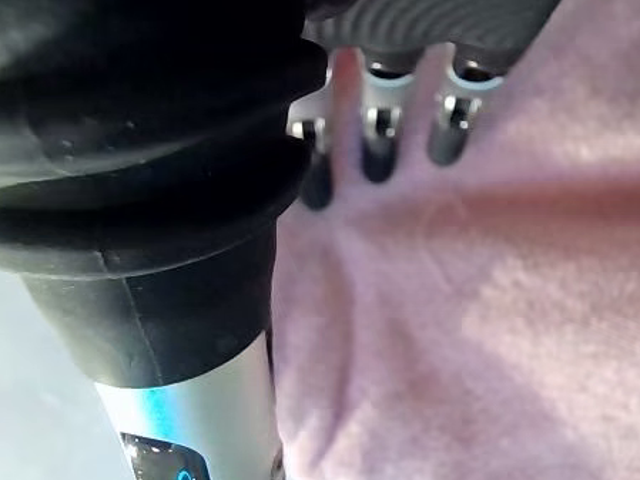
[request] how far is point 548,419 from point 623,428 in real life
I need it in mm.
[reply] 26 millimetres
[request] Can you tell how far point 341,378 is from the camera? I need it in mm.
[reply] 199 millimetres
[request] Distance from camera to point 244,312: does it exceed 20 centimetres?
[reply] no
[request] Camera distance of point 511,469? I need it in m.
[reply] 0.178 metres
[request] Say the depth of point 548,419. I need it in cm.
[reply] 16.7 centimetres
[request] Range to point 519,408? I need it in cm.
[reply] 17.3 centimetres
